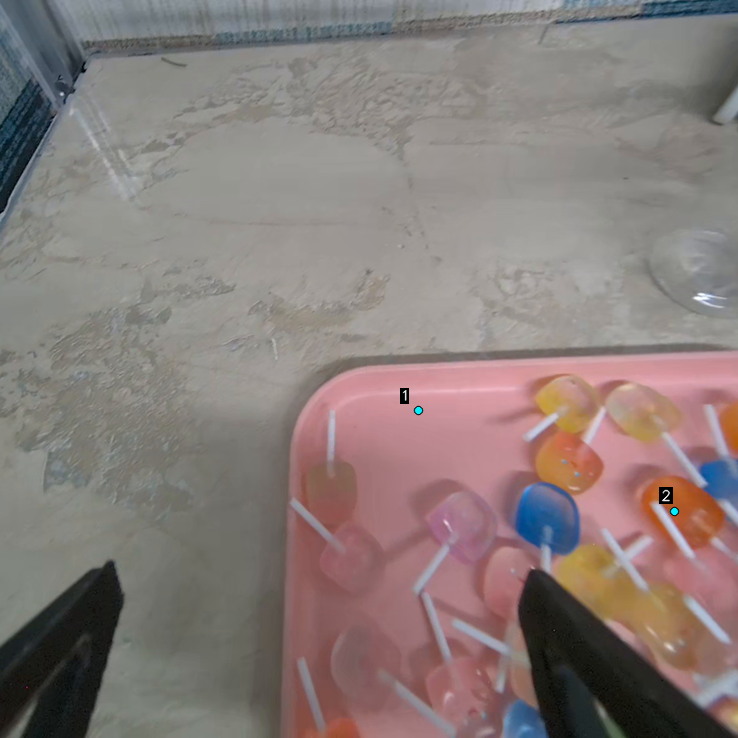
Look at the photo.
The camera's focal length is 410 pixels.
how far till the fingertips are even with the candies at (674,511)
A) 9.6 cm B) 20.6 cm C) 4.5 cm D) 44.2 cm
C
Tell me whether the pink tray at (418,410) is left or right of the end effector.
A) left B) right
B
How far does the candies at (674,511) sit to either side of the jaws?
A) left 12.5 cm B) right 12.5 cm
B
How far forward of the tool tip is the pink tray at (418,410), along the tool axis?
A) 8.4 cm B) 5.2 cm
A
